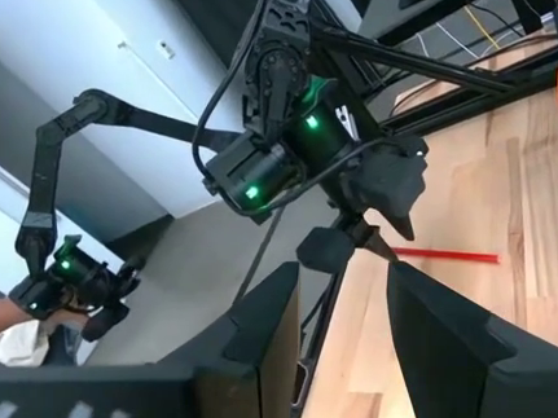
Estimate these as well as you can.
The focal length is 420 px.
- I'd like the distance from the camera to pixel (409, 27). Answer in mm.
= 989
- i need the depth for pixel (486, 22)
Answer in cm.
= 242.6
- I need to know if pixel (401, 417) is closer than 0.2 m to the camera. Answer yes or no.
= no
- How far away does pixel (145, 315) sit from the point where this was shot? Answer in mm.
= 3150
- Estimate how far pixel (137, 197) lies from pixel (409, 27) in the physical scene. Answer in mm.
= 3656
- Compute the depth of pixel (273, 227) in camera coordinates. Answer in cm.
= 284.3
